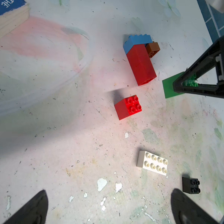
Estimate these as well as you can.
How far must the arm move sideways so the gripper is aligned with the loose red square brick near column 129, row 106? right 4 cm
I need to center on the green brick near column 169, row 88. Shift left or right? right
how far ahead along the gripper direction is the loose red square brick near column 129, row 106 15 cm
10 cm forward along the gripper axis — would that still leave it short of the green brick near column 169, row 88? yes
